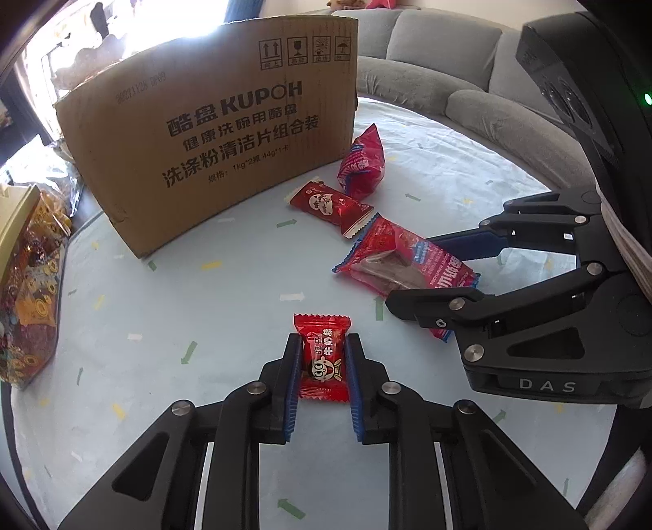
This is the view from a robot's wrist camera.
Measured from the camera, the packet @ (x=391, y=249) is 14.5 centimetres away.
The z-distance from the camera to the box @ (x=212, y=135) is 14.1 centimetres.
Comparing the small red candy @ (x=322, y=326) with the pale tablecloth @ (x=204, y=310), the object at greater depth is the pale tablecloth.
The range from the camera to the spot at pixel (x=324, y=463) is 9.3 centimetres.
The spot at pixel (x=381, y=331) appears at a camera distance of 13.2 centimetres.
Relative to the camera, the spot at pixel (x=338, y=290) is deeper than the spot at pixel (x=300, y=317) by 2.3 centimetres.
